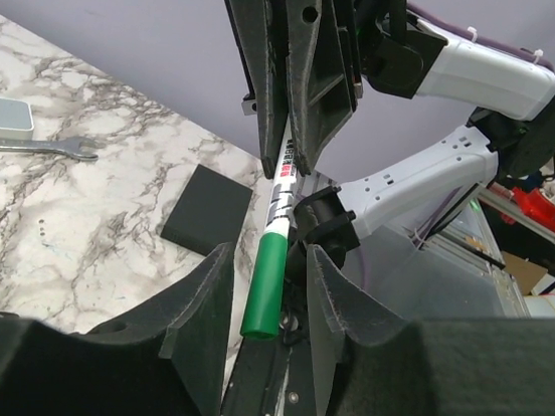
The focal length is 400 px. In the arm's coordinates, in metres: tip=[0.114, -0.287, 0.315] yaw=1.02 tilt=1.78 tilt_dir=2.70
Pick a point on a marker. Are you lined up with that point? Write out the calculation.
Marker: pixel (260, 320)
Going straight down, the gripper lands at: (270, 253)
Gap right in the image ≈ -0.001 m
Gap up in the image ≈ -0.030 m
Image right, in the arm's axes = (cos(yaw), sin(yaw)) = (cos(1.02), sin(1.02)) = (0.523, 0.852)
Image up, in the arm's axes = (-sin(yaw), cos(yaw)) = (-0.852, 0.523)
Move = gap right * image right + gap up * image up = -0.001 * (0.523, 0.852) + (-0.030) * (-0.852, 0.523) = (0.025, -0.017) m
New position = tip + move = (0.114, -0.287) + (0.025, -0.017) = (0.139, -0.304) m
Distance to move = sqrt(0.025^2 + (-0.017)^2) = 0.030 m
Lined up (within 0.02 m)? 0.030 >= 0.02, so no
